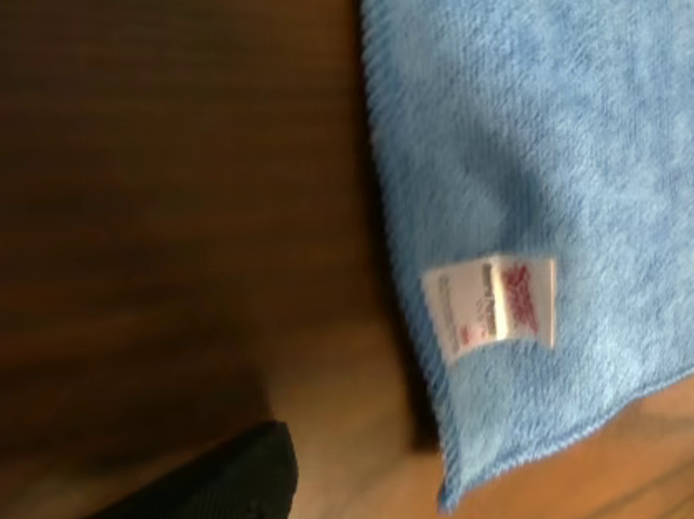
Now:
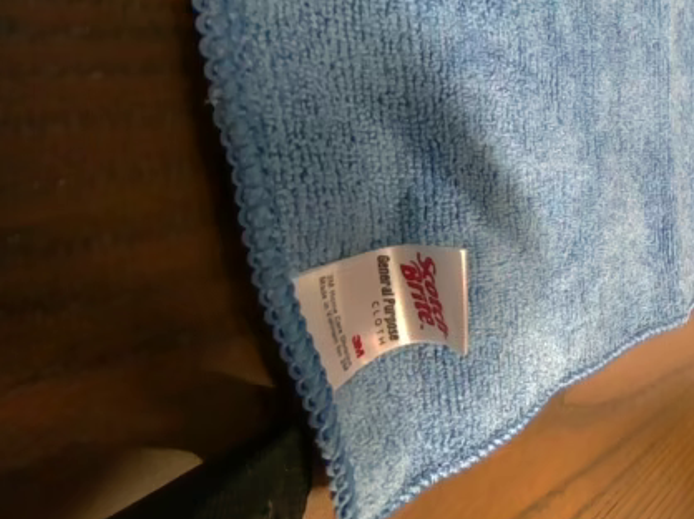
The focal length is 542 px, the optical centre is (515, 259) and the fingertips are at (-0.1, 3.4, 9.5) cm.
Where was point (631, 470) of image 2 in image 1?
out of view
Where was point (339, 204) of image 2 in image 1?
[455, 221]
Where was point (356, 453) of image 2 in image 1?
[461, 420]
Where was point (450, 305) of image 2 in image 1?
[540, 308]
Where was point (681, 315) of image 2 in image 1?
out of view
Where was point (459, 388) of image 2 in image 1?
[544, 382]
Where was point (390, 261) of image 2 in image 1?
[493, 268]
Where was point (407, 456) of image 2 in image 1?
[499, 436]
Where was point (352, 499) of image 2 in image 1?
[457, 457]
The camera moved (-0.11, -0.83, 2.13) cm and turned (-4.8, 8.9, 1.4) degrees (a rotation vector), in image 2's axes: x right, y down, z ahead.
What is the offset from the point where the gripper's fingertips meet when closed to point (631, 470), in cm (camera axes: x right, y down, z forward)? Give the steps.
In image 1: out of view, so can't triangulate
Estimated depth ≈ 19.5 cm
Right of the camera = (x − centre x) × depth ÷ focal length = (631 − 515) × 19.5 ÷ 542 = 4.2 cm
Down from the camera = (y − centre y) × depth ÷ focal length = (470 − 259) × 19.5 ÷ 542 = 7.6 cm
From the fingertips = (right, down, depth) − fingertips = (4.2, 7.6, 19.5) − (-0.1, 3.4, 9.5) = (4.3, 4.2, 10.0) cm
Would closing now pinch that exact spot? no
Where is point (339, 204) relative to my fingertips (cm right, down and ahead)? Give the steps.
In image 1: (455, 221)
Lens distortion: small
Corrected for the turn = (455, 221) rotated by (4.8, -8.9, -1.4) degrees = (365, 176)
Disparity in y = 176 − 204 = -28 px
Pixels from centre = 176 − 259 = -83 px
Depth = (focal length × move down − pixels from centre × move ahead) ÷ disparity = (542 × (-0.83) − (-83) × 2.13) ÷ (-28) = (-449.86 − (-176.79)) ÷ (-28) = -273.07 ÷ (-28) = 9.8 cm
Right of the camera = (x − centre x) × depth ÷ focal length = (339 − 515) × 9.8 ÷ 542 = -3.2 cm
Down from the camera = (y − centre y) × depth ÷ focal length = (204 − 259) × 9.8 ÷ 542 = -1.0 cm
From the fingertips = (right, down, depth) − fingertips = (-3.2, -1.0, 9.8) − (-0.1, 3.4, 9.5) = (-3.1, -4.4, 0.3) cm
Would closing now pinch that exact spot? no
